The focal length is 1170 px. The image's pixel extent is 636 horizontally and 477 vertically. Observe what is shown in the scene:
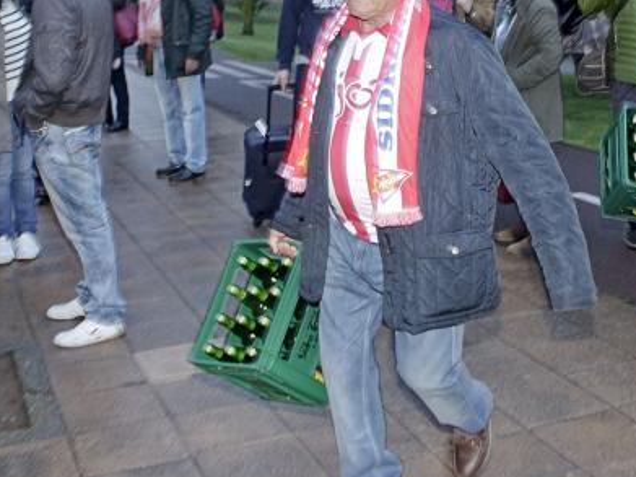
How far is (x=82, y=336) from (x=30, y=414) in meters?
0.82

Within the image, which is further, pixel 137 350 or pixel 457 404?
pixel 137 350

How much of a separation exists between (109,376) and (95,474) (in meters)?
0.99

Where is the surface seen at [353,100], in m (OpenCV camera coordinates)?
(0.10, -0.39, 3.24)

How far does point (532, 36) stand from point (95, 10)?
2.62 metres

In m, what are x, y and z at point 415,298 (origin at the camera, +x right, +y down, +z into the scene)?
(0.27, 0.16, 3.22)

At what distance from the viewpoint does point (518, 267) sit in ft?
22.0

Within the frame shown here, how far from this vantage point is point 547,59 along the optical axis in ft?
21.9

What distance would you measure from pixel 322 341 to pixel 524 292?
2.92 metres

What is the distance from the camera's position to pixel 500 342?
17.6 ft

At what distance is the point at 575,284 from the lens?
3.19 metres

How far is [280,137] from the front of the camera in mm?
7254

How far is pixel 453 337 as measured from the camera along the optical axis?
352 cm

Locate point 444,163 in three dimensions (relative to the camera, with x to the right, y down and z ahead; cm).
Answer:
(35, -20, 318)

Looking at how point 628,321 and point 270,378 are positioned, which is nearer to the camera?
point 270,378

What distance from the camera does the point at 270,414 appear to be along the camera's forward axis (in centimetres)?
464

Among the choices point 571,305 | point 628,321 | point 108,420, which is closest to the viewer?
point 571,305

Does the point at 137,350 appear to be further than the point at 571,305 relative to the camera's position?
Yes

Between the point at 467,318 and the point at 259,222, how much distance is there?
4.57 m

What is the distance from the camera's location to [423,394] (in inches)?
143

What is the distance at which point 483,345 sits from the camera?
5.32 meters

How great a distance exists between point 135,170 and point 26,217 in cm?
288

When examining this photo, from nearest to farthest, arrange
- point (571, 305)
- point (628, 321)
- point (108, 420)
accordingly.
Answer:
point (571, 305), point (108, 420), point (628, 321)
